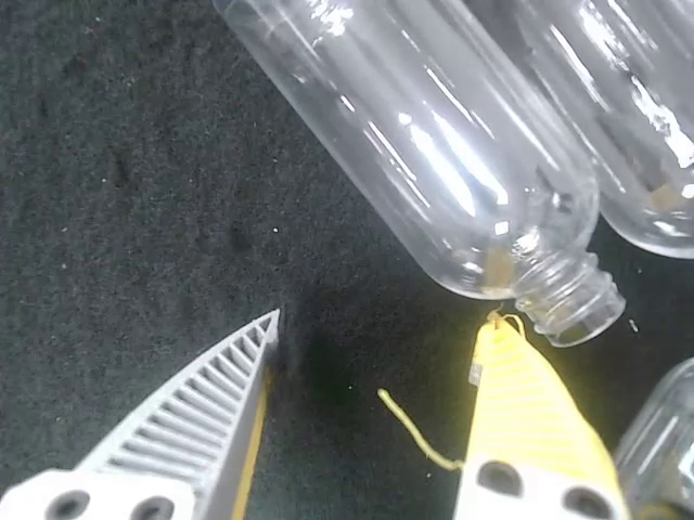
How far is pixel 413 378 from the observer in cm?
13.3

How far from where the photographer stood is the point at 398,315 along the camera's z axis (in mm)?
134

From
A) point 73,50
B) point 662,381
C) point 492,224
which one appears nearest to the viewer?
point 492,224

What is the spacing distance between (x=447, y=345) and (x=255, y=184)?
0.228ft

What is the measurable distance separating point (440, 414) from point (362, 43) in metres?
0.10

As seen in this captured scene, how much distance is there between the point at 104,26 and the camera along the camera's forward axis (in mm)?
149

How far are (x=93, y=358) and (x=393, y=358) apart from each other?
8.5 cm

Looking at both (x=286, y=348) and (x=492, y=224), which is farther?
(x=286, y=348)

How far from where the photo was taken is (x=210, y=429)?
8.7cm

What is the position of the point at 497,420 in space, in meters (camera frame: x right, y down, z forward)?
(0.030, 0.030, 0.090)

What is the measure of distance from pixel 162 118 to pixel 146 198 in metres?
0.02

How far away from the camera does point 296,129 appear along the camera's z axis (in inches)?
5.53

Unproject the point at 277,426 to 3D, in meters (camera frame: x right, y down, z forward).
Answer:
(-0.016, 0.047, 0.135)

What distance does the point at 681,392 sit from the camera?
4.74 inches

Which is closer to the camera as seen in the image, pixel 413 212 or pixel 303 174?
pixel 413 212

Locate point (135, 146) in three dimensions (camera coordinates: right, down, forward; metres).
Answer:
(-0.058, -0.032, 0.144)

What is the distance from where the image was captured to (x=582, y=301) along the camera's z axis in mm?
110

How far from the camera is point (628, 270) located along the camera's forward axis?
5.16 inches

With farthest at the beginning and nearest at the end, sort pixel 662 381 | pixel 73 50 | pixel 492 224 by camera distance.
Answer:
pixel 73 50, pixel 662 381, pixel 492 224

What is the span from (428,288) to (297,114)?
6.2 cm

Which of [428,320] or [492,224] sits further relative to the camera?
[428,320]

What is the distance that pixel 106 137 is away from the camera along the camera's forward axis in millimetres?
145

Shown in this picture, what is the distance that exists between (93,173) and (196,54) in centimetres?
4.6
